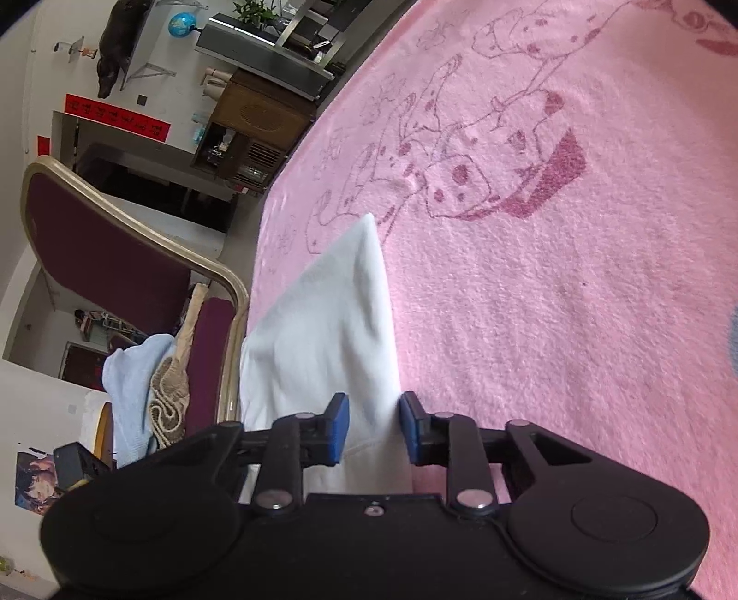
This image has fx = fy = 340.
**Question:** Estimate the camera's range to the spot at [557, 259]. Tell me briefly.
**Answer:** Roughly 11.2 cm from the viewpoint.

**Question:** Can you tell me which is farther away, the spot at [400, 201] or the spot at [224, 134]? Tell me briefly.
**Answer:** The spot at [224, 134], by depth.

**Question:** What's the distance to the spot at [492, 274] from the camera position? Tell me briefly.
**Answer:** That's 13.6 cm.

**Question:** how far away is the spot at [207, 81] from the camera in this shot
Tell me briefly.
**Answer:** I'd estimate 159.6 cm.

**Question:** What is the depth value of the spot at [416, 286]? Tell me briefly.
**Answer:** The camera is 17.2 cm from the spot at [416, 286].

**Question:** please estimate depth for the spot at [490, 297]
Tell me briefly.
**Answer:** Somewhere near 13.4 cm.

